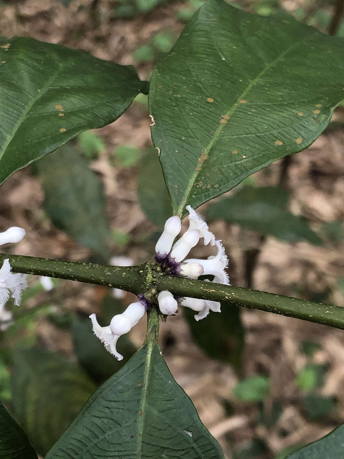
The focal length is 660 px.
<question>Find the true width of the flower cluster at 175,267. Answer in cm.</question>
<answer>The width of the flower cluster at 175,267 is 2.0 cm.</answer>
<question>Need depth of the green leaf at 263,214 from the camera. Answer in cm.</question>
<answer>The distance between the lens and the green leaf at 263,214 is 22.7 cm.</answer>
